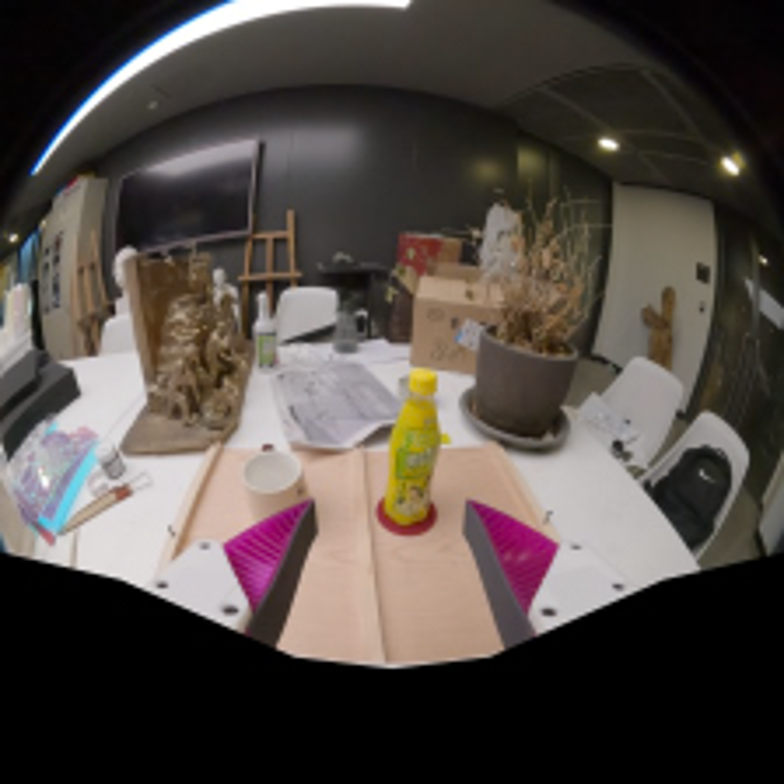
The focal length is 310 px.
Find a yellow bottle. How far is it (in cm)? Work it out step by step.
Position in the image: (414, 446)
Opposite edges: (394, 444), (435, 451)
Span in the image = sqrt((435 - 394)^2 + (451 - 444)^2) = 42 px
True span: about 5.0 cm
Distance = focal length * true span / span in the image = 310 * 5.0 / 42 = 36.9 cm
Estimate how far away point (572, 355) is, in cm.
57.6
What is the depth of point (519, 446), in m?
0.610
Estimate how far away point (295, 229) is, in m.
2.128
